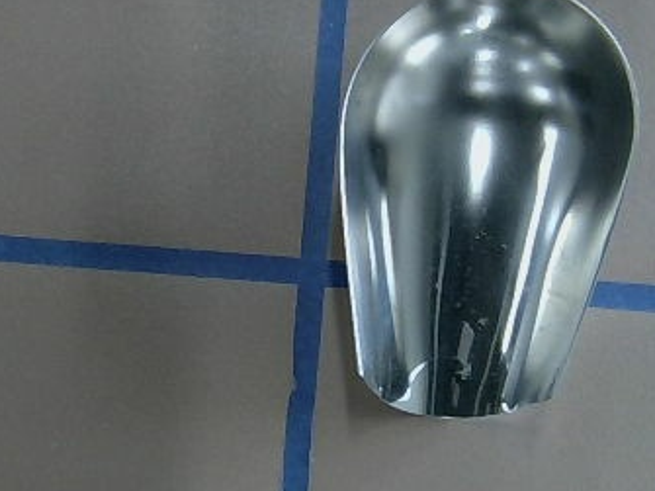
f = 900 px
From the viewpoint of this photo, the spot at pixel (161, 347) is 13.0 inches away.
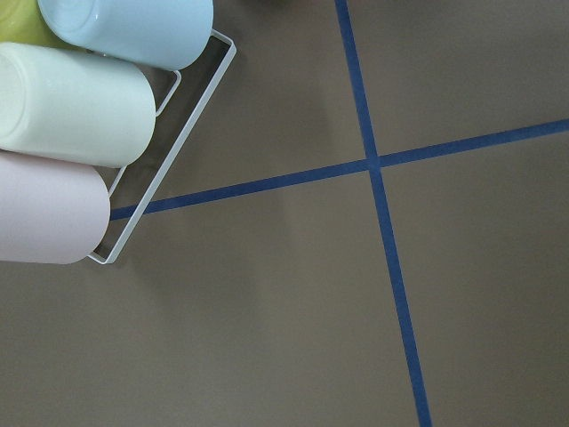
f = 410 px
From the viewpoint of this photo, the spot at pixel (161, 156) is 14.7 inches away.
